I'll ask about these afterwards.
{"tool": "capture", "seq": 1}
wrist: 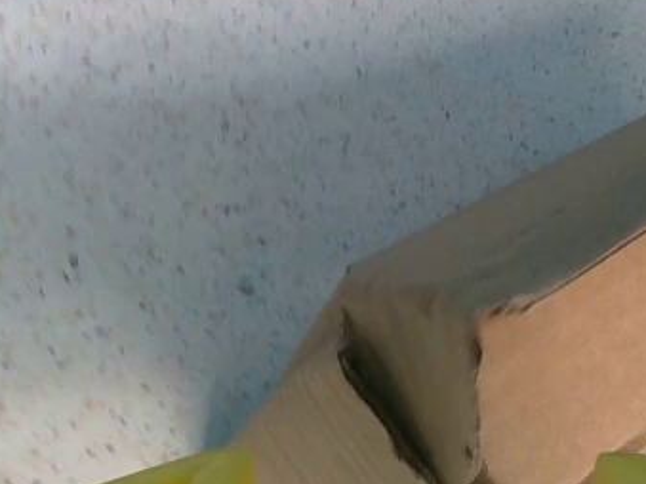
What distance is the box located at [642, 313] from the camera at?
About 0.144 metres.

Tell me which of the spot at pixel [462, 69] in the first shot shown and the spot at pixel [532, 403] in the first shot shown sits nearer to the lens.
the spot at pixel [532, 403] in the first shot shown

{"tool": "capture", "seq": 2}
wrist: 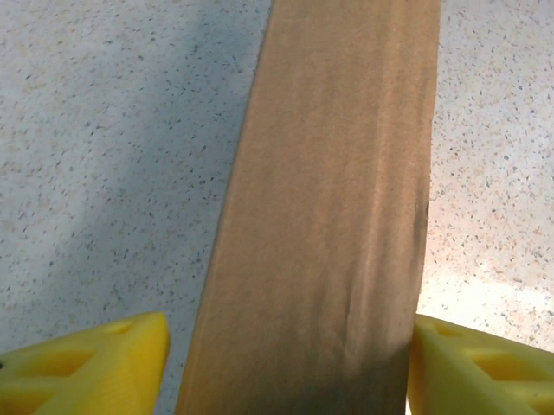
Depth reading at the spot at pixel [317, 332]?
I'd estimate 0.078 metres.

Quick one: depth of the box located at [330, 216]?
It's about 0.085 metres away.

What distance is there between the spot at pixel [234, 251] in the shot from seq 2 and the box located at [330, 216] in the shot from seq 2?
Roughly 0.026 metres in a straight line.

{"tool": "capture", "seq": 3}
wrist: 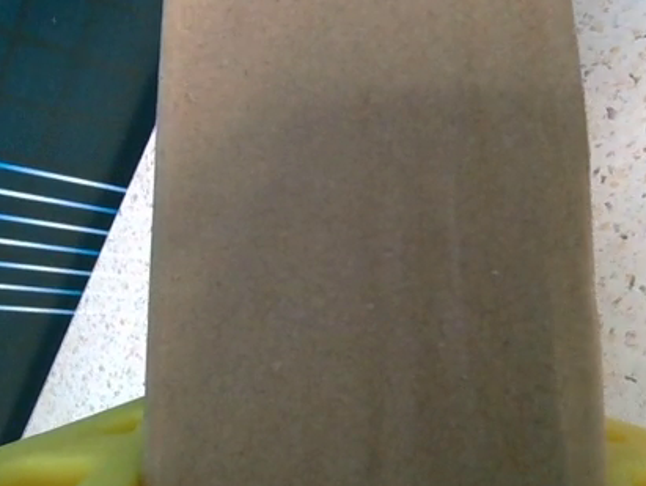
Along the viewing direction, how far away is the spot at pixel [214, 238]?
0.071 metres.

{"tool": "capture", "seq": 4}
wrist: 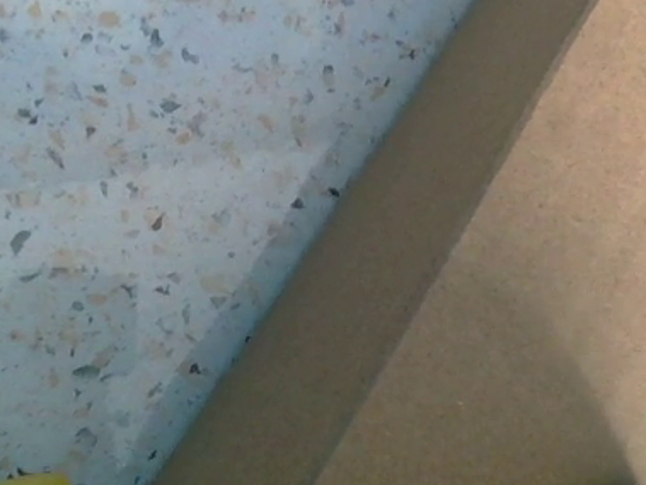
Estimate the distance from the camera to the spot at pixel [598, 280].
Estimated at 0.096 metres.

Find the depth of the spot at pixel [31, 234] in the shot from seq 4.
Approximately 0.118 metres.

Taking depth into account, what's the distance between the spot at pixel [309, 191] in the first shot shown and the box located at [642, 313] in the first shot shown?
Just about 0.199 metres.

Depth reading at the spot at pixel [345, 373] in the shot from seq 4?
Depth: 0.092 metres.

